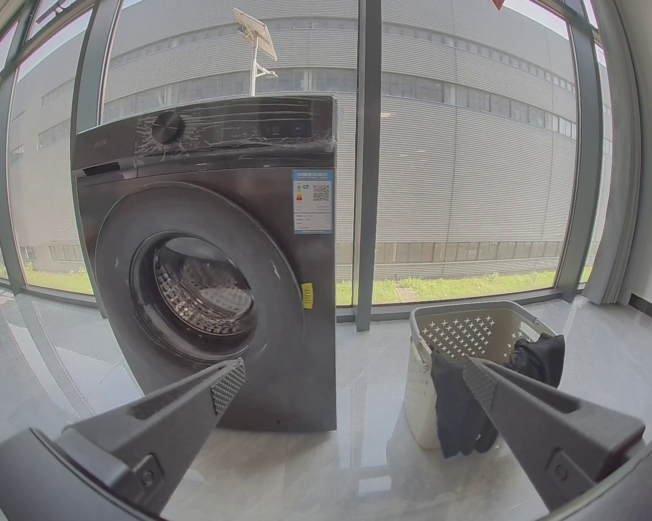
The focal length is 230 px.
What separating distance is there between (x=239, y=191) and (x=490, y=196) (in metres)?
1.212

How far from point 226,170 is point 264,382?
47.0 cm

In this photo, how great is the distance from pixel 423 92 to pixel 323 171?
0.881 m

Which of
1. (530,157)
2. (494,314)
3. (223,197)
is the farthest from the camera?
(530,157)

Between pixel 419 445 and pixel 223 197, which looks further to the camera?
pixel 419 445

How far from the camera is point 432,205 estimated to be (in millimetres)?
1037

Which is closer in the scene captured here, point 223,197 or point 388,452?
point 223,197

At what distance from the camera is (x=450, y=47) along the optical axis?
73.9cm

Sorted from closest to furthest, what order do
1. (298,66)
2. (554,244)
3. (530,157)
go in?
(298,66) < (530,157) < (554,244)

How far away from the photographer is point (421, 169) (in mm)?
977

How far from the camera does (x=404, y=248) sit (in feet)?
3.659

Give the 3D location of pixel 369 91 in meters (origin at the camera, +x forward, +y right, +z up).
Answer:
(0.745, 0.153, 0.639)

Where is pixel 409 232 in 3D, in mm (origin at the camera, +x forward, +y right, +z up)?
(1085, 406, 134)

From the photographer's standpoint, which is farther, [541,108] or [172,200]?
[541,108]

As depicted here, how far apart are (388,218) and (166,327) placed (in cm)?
95.1

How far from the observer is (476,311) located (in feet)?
2.051

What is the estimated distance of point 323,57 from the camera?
814 mm

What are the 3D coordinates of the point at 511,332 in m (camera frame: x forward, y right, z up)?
(0.592, 0.579, -0.240)

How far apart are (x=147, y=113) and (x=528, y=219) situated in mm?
1695

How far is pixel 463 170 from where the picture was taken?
3.198 ft

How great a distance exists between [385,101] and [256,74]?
0.570m

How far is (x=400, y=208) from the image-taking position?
1044mm

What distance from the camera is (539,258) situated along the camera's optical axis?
1.155 m
